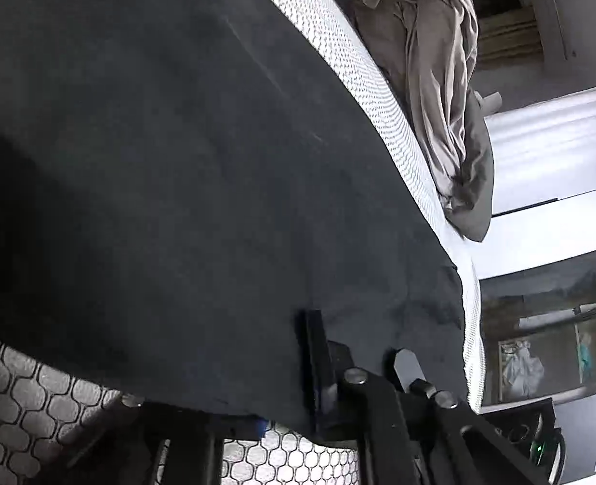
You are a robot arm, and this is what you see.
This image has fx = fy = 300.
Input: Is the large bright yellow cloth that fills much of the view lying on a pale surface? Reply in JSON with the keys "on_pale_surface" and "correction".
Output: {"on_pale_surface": true, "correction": "The large cloth is black or dark grey, not bright yellow."}
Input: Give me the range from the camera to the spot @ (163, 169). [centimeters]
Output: Approx. 9.5 cm.
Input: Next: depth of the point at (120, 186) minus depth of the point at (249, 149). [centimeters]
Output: Approx. -5.3 cm.
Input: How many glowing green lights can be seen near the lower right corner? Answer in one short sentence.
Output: There is one glowing green light.
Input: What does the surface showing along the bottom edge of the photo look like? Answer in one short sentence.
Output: It is pale, with a honeycomb-like pattern of dark outlines.
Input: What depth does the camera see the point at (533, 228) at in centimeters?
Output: Approx. 228.9 cm.
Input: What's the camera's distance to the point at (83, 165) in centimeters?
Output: Approx. 7.1 cm.
